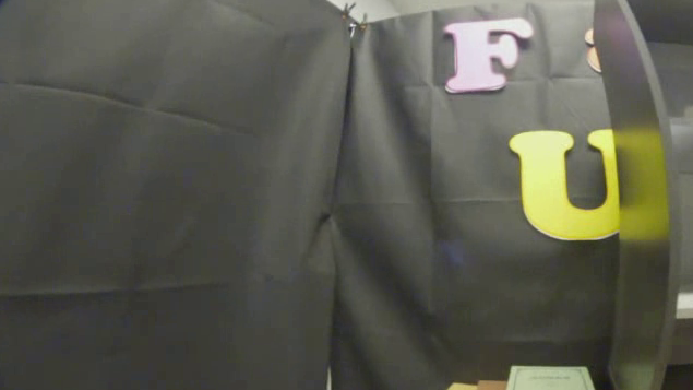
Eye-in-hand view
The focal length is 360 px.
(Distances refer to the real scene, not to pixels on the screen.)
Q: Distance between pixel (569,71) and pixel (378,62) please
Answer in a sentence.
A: From pixel (569,71) to pixel (378,62) it is 25.2 inches.
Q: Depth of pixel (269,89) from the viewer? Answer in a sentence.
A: The distance from the camera to pixel (269,89) is 36.8 inches.
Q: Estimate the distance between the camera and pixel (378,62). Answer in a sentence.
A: The depth of pixel (378,62) is 45.8 inches.
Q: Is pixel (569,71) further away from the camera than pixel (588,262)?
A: yes
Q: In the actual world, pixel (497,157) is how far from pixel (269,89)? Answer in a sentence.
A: Measured point to point, pixel (497,157) and pixel (269,89) are 26.2 inches apart.
